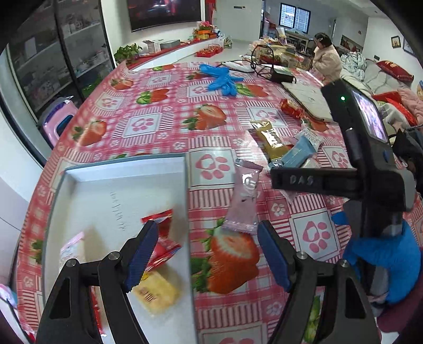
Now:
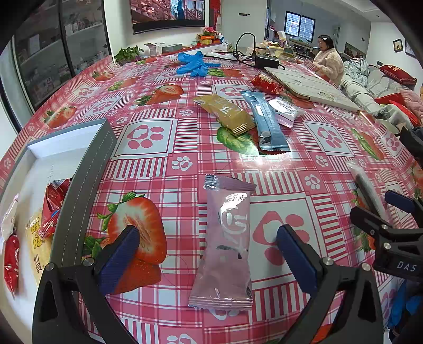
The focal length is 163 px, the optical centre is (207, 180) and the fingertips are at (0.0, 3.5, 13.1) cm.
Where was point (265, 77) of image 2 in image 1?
[291, 104]
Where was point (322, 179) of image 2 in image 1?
[336, 197]
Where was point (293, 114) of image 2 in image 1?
[316, 144]
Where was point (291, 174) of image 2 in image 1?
[318, 195]
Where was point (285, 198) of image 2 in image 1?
[316, 212]
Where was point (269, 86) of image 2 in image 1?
[295, 112]
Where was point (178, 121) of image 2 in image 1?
[236, 152]
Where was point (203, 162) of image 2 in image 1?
[267, 190]
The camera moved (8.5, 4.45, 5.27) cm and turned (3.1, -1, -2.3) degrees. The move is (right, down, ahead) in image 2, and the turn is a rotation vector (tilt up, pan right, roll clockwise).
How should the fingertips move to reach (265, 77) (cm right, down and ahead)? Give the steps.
In image 1: (291, 104)
Lens distortion: too large to triangulate
Depth: about 22.9 cm
Right of the camera: about 10.0 cm
Down from the camera: about -18.0 cm
Offset = (right, down, depth) - fingertips = (10.0, -18.0, 22.9) - (0.0, 3.5, 13.1) = (10.0, -21.5, 9.8) cm
Would the fingertips close on that exact spot? no
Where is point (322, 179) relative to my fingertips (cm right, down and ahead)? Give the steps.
In image 1: (336, 197)
Lens distortion: too large to triangulate
Depth: about 13.7 cm
Right of the camera: about 11.7 cm
Down from the camera: about -0.1 cm
Offset = (right, down, depth) - fingertips = (11.7, -0.1, 13.7) - (0.0, 3.5, 13.1) = (11.7, -3.6, 0.6) cm
Would the fingertips close on that exact spot? no
